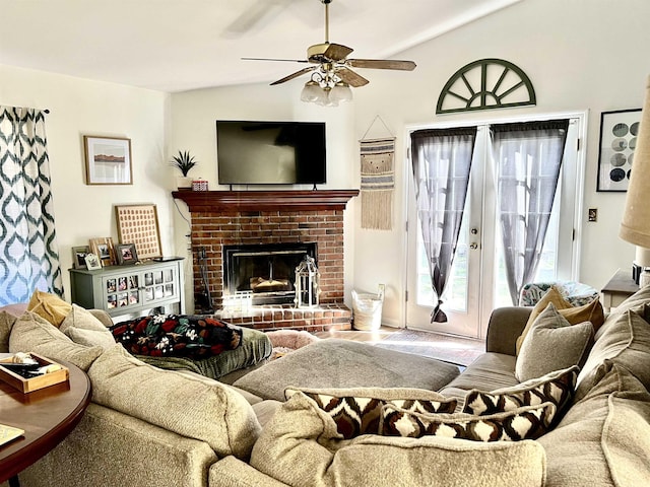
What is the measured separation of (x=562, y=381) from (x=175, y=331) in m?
2.10

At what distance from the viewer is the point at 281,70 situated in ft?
14.9

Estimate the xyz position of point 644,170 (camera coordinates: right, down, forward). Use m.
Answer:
(0.38, -0.09, 0.59)

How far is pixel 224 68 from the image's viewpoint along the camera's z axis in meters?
4.22

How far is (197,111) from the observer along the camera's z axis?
194 inches

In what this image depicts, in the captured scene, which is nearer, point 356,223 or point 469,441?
point 469,441

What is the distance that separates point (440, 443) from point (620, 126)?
3.57 metres

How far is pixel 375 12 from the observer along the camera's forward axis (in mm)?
3488

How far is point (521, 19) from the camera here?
4082mm

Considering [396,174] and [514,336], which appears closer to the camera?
[514,336]

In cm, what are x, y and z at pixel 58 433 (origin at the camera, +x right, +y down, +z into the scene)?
(-70, 50, 129)

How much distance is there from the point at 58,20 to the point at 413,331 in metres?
3.91

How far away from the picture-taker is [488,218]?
175 inches

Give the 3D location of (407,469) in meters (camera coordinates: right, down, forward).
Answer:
(0.17, 0.48, 1.04)

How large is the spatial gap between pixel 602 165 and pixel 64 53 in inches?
159

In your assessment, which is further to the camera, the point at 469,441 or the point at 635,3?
the point at 635,3

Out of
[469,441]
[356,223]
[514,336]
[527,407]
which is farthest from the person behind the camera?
[356,223]

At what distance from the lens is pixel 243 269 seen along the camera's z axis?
514cm

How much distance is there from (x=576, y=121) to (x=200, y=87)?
11.1ft

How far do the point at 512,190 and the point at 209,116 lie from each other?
9.79 ft

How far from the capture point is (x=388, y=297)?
5.16 meters

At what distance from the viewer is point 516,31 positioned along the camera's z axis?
4.11 metres

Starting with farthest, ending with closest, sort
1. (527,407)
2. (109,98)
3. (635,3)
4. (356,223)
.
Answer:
(356,223) → (109,98) → (635,3) → (527,407)
